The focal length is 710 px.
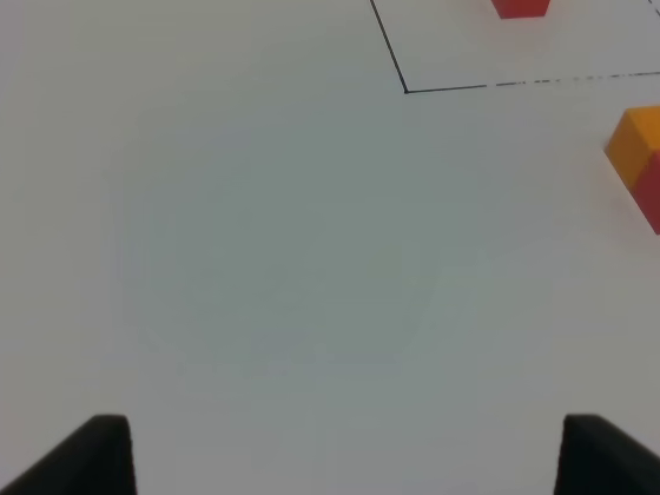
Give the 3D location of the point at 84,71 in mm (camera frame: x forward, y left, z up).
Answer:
(505, 171, 122)

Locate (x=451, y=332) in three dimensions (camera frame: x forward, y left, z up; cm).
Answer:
(38.5, -6.6, -4.6)

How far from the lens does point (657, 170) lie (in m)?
0.437

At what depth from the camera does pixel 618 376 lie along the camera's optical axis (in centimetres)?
37.4

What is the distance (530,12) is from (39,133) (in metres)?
0.381

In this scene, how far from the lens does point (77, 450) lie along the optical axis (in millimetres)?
103

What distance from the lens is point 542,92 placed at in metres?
0.520

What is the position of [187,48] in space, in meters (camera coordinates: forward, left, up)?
(0.528, 0.103, 0.145)

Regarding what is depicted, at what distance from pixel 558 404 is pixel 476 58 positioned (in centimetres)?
28.5

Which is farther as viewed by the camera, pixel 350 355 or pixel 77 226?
pixel 77 226

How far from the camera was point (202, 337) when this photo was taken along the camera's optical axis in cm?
37.5

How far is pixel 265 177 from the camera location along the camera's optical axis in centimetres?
45.2

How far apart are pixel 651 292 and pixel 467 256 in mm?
105

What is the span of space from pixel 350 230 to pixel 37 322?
0.180 metres

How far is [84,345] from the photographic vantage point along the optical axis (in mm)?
367

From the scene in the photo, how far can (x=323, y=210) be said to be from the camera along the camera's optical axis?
437mm

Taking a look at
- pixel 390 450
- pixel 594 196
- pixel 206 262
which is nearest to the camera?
pixel 390 450

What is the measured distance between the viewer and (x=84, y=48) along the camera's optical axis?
52.1 centimetres

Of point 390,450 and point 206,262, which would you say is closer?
point 390,450

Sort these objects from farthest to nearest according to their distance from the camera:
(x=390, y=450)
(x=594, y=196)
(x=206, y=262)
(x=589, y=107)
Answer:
(x=589, y=107) > (x=594, y=196) > (x=206, y=262) > (x=390, y=450)

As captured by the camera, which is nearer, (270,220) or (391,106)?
(270,220)

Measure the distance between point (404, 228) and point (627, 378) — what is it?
0.485 feet

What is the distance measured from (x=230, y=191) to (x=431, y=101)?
163 millimetres
